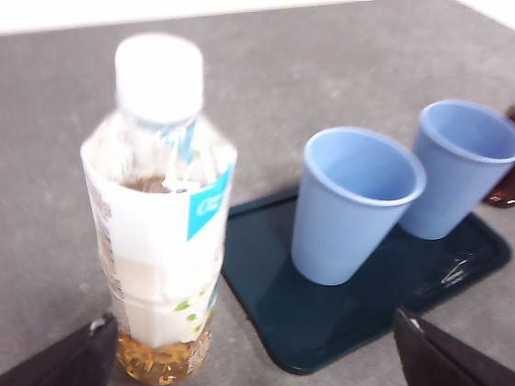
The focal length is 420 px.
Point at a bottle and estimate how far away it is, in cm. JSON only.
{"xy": [159, 165], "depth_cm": 15.8}
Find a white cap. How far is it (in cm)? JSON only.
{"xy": [159, 66], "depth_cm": 14.0}
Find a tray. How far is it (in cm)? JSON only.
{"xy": [310, 323], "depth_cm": 31.9}
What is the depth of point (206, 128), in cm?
17.0
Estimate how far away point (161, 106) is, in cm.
14.5
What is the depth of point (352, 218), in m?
0.275
